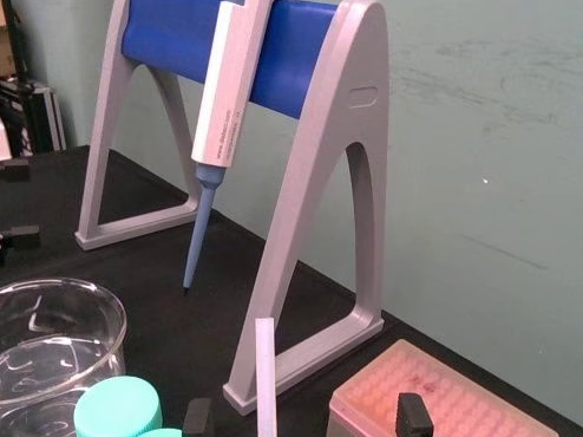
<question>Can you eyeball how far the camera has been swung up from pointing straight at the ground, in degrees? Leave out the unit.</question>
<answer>63</answer>
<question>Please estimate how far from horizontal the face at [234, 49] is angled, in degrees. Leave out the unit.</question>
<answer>85</answer>
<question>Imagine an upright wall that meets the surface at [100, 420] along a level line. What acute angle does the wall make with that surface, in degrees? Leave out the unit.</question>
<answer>89</answer>
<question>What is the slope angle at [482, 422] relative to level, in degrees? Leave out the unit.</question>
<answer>4</answer>
